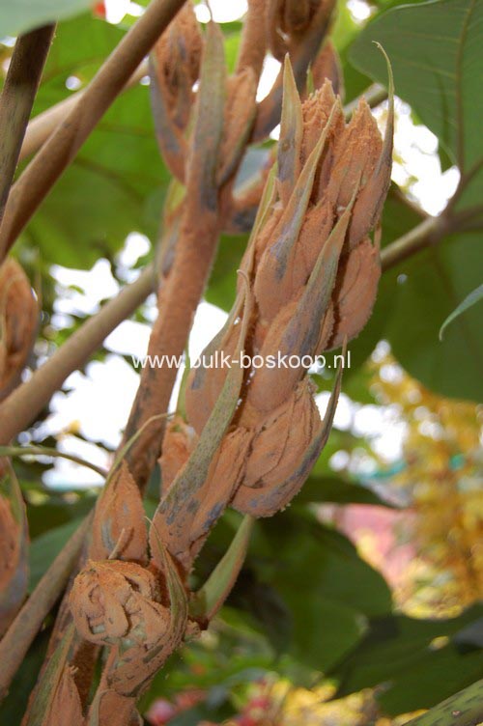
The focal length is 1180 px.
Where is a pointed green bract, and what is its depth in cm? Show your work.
Position in the image: (208, 125)
Edge pixels: (198, 222), (215, 25)
Size in the image = √((215 - 198)² + (222 - 25)²) = 198 px
Actual size ≈ 5.1 cm
Distance from the camera = focal length × actual size / size in the image = 1180 × 5.1 / 198 = 30.4 cm
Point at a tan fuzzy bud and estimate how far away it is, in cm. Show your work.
Position in the image: (206, 500)
Edge pixels: (173, 554), (248, 432)
Size in the image = √((248 - 173)² + (554 - 432)²) = 143 px
Actual size ≈ 2.9 cm
Distance from the camera = focal length × actual size / size in the image = 1180 × 2.9 / 143 = 23.9 cm
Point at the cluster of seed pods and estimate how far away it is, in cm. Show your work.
Position in the image: (282, 320)
Edge pixels: (189, 563), (363, 103)
Size in the image = √((363 - 189)² + (563 - 103)²) = 492 px
Actual size ≈ 10.2 cm
Distance from the camera = focal length × actual size / size in the image = 1180 × 10.2 / 492 = 24.5 cm
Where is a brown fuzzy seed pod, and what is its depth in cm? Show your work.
Position in the image: (279, 455)
Edge pixels: (252, 514), (310, 382)
Size in the image = √((310 - 252)² + (514 - 382)²) = 144 px
Actual size ≈ 2.9 cm
Distance from the camera = focal length × actual size / size in the image = 1180 × 2.9 / 144 = 23.8 cm
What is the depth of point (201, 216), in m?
0.315
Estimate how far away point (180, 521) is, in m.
0.243
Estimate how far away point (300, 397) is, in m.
0.241
